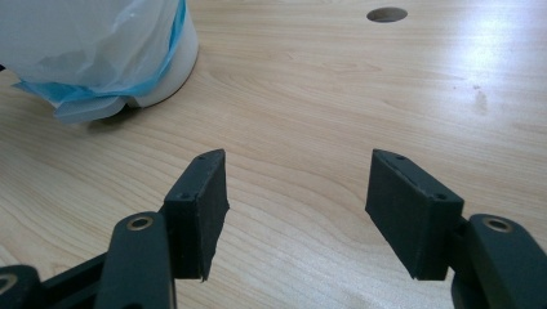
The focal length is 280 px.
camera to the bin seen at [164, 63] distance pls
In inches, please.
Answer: 11 in.
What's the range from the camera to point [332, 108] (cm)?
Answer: 25 cm.
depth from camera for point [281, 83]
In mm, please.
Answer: 291 mm.
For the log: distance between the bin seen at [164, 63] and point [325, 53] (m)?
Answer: 0.17 m.
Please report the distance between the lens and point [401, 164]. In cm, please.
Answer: 9 cm.
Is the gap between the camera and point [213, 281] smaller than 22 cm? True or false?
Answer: True.
